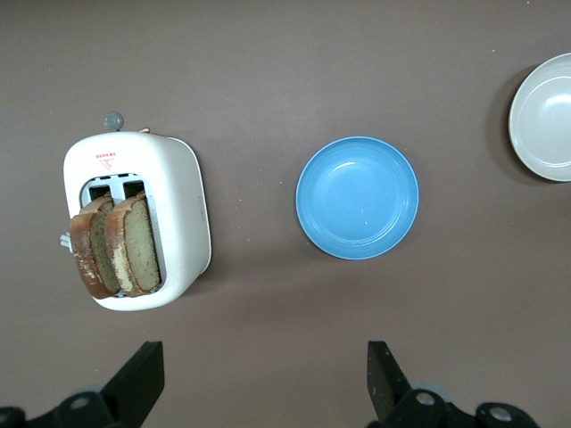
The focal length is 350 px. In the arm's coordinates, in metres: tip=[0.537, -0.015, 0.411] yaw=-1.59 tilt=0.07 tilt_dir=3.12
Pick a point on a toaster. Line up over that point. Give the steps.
Toaster: at (123, 164)
Spot straight below the gripper: (282, 214)
Gap right in the picture ≈ -0.183 m
Gap up in the picture ≈ 0.088 m
Picture right, in the arm's axes = (cos(yaw), sin(yaw)) = (cos(-1.59), sin(-1.59)) = (-0.019, -1.000)
Picture up, in the arm's axes = (-sin(yaw), cos(yaw)) = (1.000, -0.019)
Move = gap right × picture right + gap up × picture up = -0.183 × (-0.019, -1.000) + 0.088 × (1.000, -0.019) = (0.091, 0.181) m
Goal = tip + move = (0.537, -0.015) + (0.091, 0.181) = (0.628, 0.166) m
Length of the move = √(0.091² + 0.181²) = 0.203 m
Lined up before moving (within 0.02 m)? 0.203 ≥ 0.02, so no
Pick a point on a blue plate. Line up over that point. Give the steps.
Blue plate: at (358, 186)
Spot straight below the gripper: (282, 214)
Gap right in the picture ≈ 0.125 m
Gap up in the picture ≈ 0.044 m
Picture right, in the arm's axes = (cos(yaw), sin(yaw)) = (cos(-1.59), sin(-1.59)) = (-0.019, -1.000)
Picture up, in the arm's axes = (-sin(yaw), cos(yaw)) = (1.000, -0.019)
Move = gap right × picture right + gap up × picture up = 0.125 × (-0.019, -1.000) + 0.044 × (1.000, -0.019) = (0.042, -0.126) m
Goal = tip + move = (0.537, -0.015) + (0.042, -0.126) = (0.579, -0.141) m
Length of the move = √(0.042² + (-0.126)²) = 0.133 m
Lined up before moving (within 0.02 m)? 0.133 ≥ 0.02, so no
